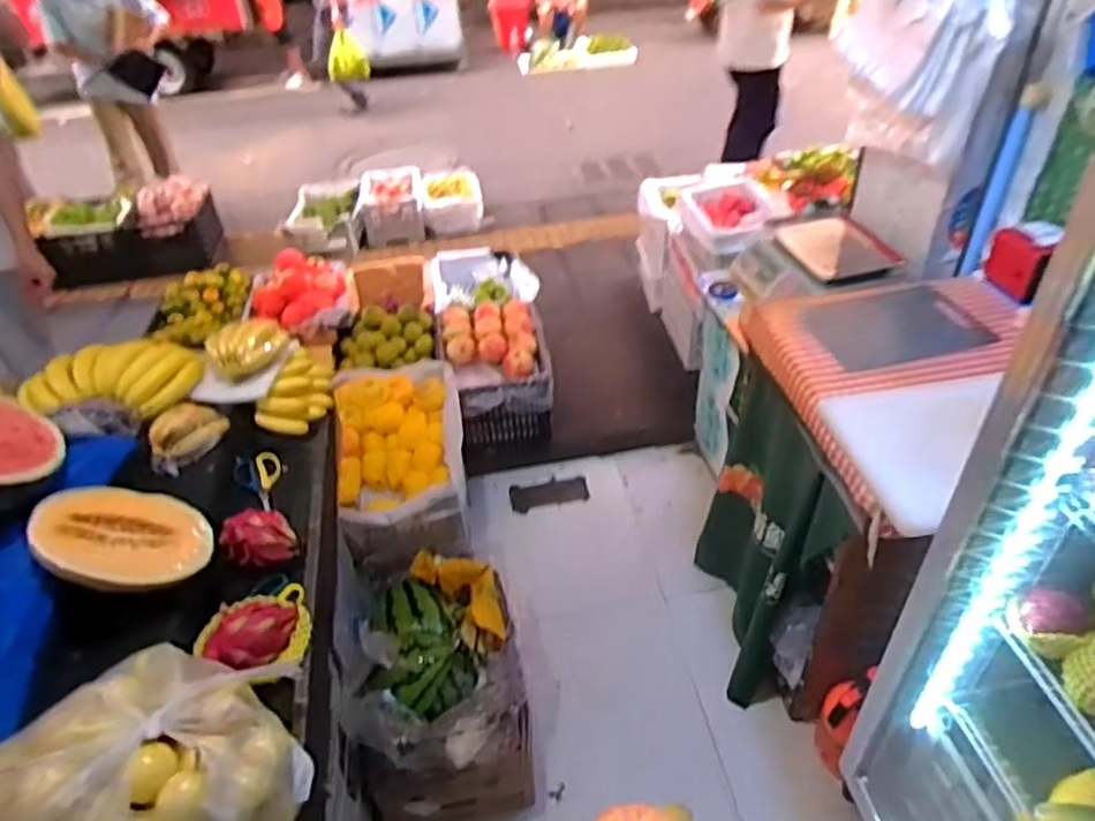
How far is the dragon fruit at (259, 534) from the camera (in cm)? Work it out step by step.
Opposite edges: (218, 540), (298, 539)
Actual size ~ 11.4 cm
Size in pixels = sqrt((298 - 218)**2 + (540 - 539)**2) = 80 px
Focal length ~ 710 px
Distance = focal length * actual size / size in pixels = 710 * 11.4 / 80 = 101.2 cm
